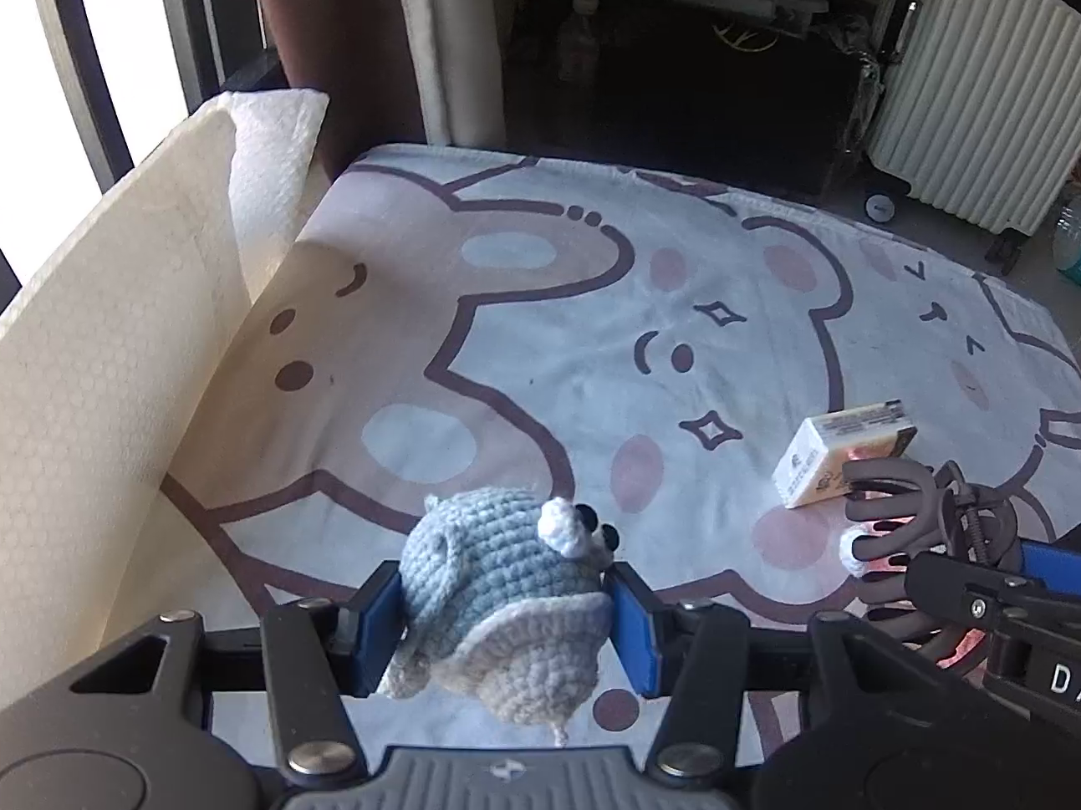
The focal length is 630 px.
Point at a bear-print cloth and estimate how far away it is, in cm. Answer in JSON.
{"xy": [621, 339], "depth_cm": 38.9}
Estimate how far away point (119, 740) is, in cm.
5.6
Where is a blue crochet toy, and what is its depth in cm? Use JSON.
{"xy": [500, 573], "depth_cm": 12.8}
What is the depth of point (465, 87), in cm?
44.5
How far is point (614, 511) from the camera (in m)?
0.323
